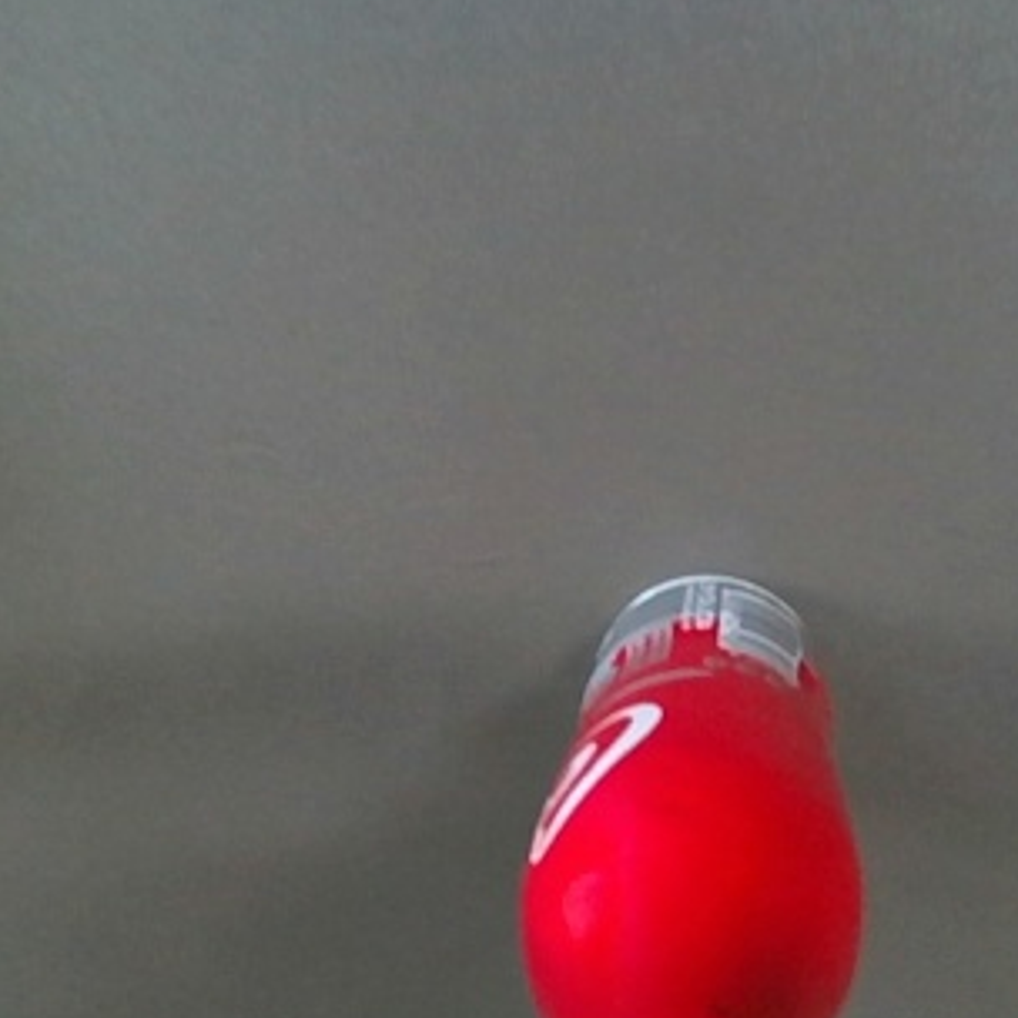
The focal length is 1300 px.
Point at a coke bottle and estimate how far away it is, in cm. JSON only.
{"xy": [691, 915], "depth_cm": 15.8}
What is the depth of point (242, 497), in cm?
28.1
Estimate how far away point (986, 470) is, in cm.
27.3
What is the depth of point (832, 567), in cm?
28.0
